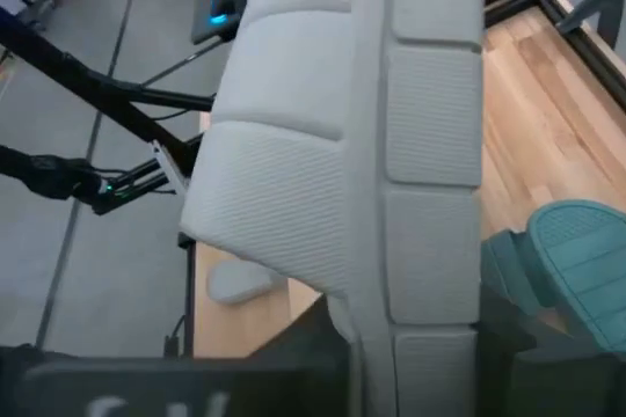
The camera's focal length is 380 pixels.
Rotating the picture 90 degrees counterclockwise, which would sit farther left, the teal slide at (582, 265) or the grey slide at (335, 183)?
the grey slide
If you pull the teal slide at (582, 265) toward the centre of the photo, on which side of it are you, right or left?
left
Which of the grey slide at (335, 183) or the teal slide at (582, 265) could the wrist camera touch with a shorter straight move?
the grey slide
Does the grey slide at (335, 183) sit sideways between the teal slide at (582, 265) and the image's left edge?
yes
